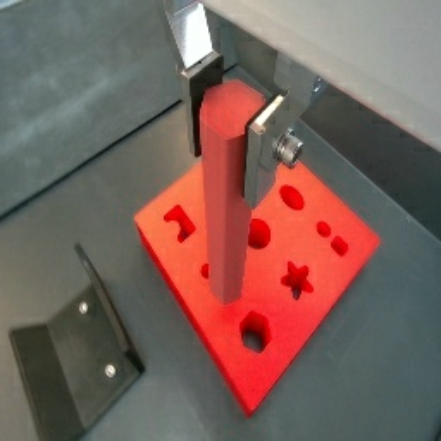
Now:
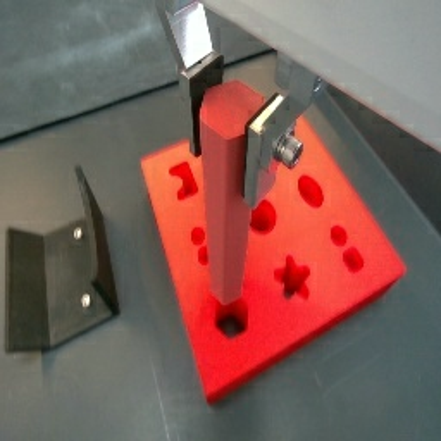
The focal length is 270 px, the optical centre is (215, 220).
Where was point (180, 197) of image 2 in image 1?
[180, 240]
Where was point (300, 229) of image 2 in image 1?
[292, 234]
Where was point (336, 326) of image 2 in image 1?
[335, 305]
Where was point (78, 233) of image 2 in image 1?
[83, 307]
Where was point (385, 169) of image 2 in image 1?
[340, 157]
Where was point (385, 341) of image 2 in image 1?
[373, 303]
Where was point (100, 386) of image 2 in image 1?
out of view
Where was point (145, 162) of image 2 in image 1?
[138, 216]
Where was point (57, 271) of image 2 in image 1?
[71, 353]
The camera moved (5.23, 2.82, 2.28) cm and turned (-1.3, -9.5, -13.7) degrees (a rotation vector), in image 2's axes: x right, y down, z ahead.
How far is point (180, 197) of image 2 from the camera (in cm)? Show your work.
Match in image 1: (180, 240)
Lens distortion: small, but non-square pixels can throw off triangulation
Depth by eye ~ 33.2 cm
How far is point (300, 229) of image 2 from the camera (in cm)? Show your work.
Match in image 1: (292, 234)
Lens distortion: small
With the camera's turn undone = (292, 234) rotated by (1.3, 9.5, 13.7) degrees = (337, 253)
Parallax in x = 337 - 300 = 37 px
Pixels from centre = 337 - 215 = 122 px
Depth = (focal length * move right - pixels from centre * move ahead) / parallax = (270 * 5.23 - 122 * 2.28) / 37 = (1412.1 - 278.16) / 37 = 1133.94 / 37 = 30.6 cm
